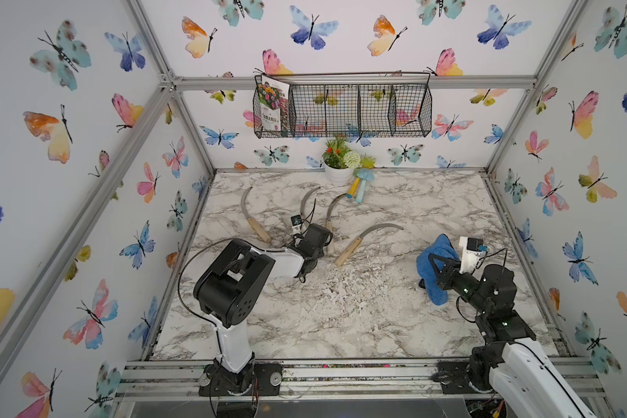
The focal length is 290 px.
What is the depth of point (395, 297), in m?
0.90
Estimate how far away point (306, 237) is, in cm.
78.9
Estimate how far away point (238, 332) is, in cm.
56.6
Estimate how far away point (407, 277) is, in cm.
93.5
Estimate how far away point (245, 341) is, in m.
0.62
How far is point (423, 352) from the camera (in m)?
0.80
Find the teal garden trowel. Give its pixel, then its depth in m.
(365, 173), 1.191 m
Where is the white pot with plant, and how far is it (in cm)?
(340, 163), 107.5 cm
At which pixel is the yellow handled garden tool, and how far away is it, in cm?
(354, 186), 115.2 cm
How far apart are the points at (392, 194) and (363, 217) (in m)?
0.16
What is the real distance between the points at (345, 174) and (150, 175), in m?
0.64
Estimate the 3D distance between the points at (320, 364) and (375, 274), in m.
0.30
